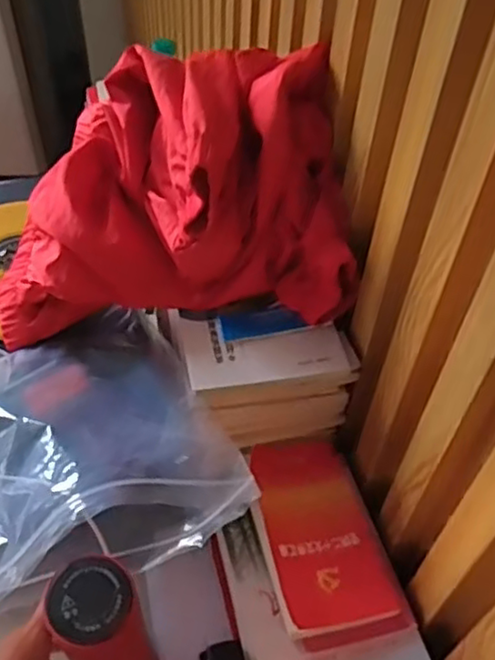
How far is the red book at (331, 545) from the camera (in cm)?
62.2
